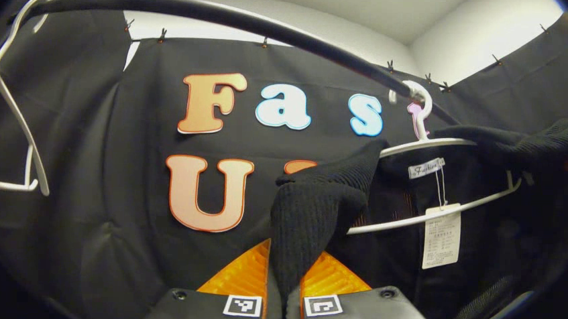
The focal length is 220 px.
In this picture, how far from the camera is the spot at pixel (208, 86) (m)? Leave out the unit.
0.800
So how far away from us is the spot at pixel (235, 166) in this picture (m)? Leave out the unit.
0.767
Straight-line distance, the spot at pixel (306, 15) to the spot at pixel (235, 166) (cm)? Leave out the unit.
172.9
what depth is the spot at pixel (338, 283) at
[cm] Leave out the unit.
7.9
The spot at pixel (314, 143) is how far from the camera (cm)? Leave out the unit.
84.2
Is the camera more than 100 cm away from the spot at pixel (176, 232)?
Nope
